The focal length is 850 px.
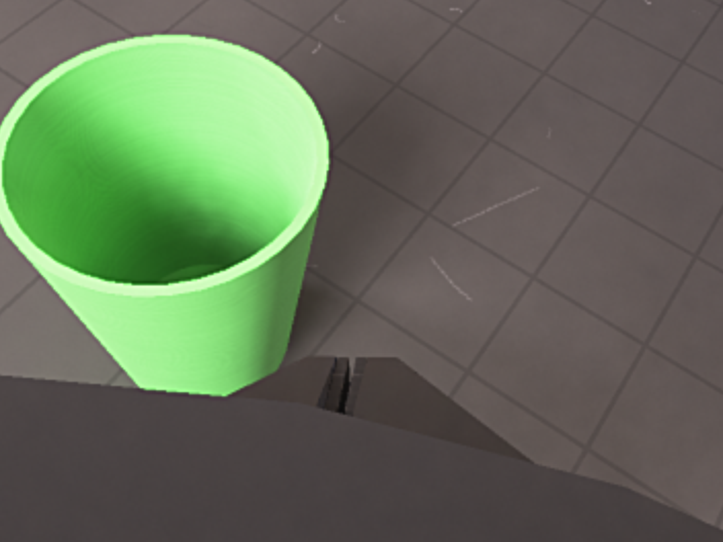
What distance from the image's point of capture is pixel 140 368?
0.266 metres

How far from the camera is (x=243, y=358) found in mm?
267

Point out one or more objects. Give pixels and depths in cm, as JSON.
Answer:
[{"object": "cup", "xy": [169, 204], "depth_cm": 30.0}]

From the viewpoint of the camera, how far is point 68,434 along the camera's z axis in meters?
0.017

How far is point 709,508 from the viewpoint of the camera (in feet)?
0.966

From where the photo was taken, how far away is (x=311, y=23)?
1.325 ft

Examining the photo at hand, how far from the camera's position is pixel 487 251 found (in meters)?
0.344
